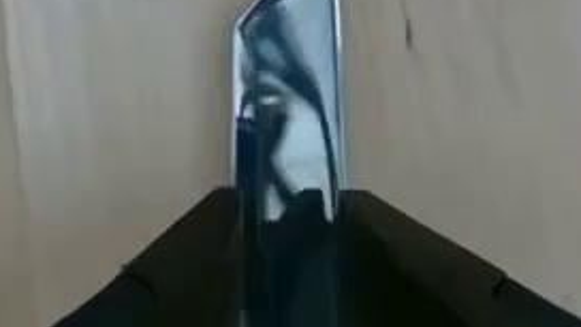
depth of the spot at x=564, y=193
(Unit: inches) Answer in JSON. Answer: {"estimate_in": 5.9}
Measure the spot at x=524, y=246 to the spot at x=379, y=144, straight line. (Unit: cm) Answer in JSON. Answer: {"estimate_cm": 3.6}
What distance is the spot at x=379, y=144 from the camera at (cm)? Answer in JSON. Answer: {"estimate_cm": 14.2}
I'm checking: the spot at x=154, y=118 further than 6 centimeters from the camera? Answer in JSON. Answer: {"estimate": true}
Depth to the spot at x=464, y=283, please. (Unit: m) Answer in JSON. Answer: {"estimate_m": 0.077}
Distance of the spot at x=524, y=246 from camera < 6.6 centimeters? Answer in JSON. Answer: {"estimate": false}
